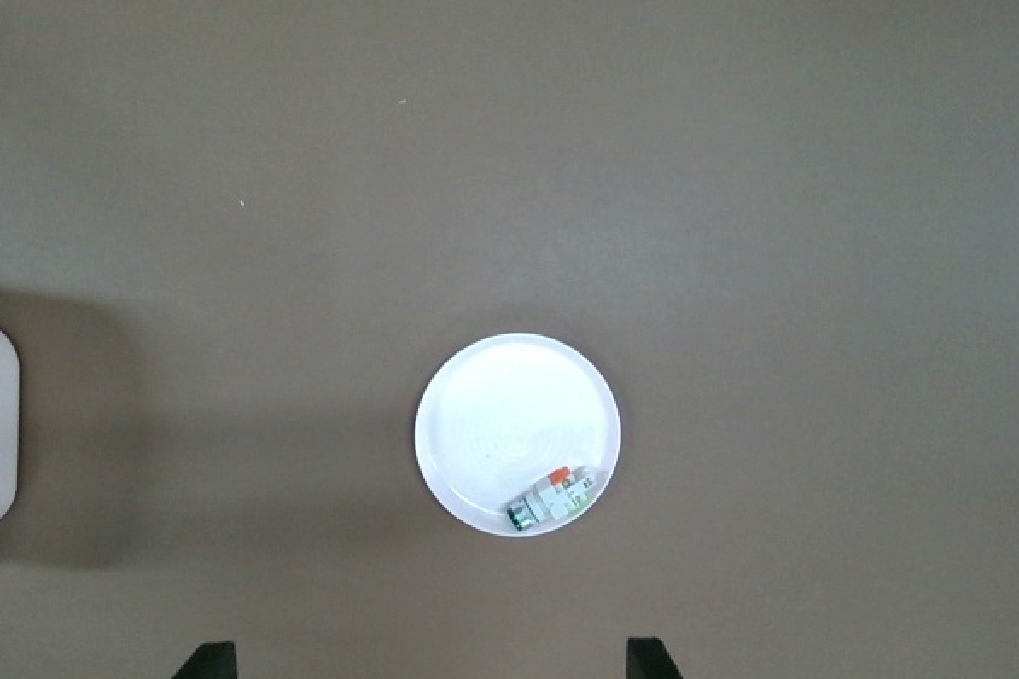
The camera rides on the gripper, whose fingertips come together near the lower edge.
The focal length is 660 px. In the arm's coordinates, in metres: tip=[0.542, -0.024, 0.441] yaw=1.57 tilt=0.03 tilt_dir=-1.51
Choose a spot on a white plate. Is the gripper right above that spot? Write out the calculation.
White plate: pixel (490, 427)
Spot straight below the gripper: (472, 420)
Error right in the image ≈ 0.016 m
Error up in the image ≈ -0.006 m
Image right, in the arm's axes = (cos(yaw), sin(yaw)) = (cos(1.57), sin(1.57)) = (0.001, 1.000)
Image up, in the arm's axes = (-sin(yaw), cos(yaw)) = (-1.000, 0.001)
Move = error right · image right + error up · image up = 0.016 · (0.001, 1.000) + (-0.006) · (-1.000, 0.001) = (0.006, 0.016) m
Target = tip + move = (0.542, -0.024) + (0.006, 0.016) = (0.548, -0.008) m
Length of the move = √(0.006² + 0.016²) = 0.017 m
Lined up (within 0.02 m)? 0.017 < 0.02, so yes
